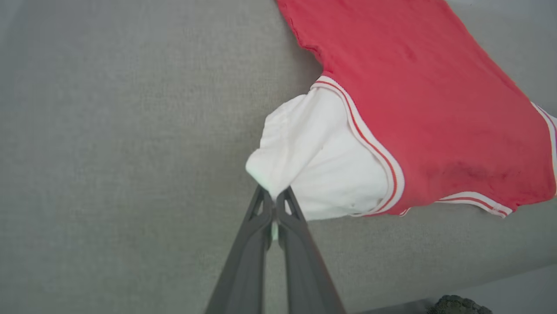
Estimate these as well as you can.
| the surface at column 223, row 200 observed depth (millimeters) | 215 |
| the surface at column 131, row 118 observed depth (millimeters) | 204 |
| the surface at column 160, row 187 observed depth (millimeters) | 213 |
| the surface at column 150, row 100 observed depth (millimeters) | 204 |
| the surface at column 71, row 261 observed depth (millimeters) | 187 |
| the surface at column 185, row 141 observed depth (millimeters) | 209 |
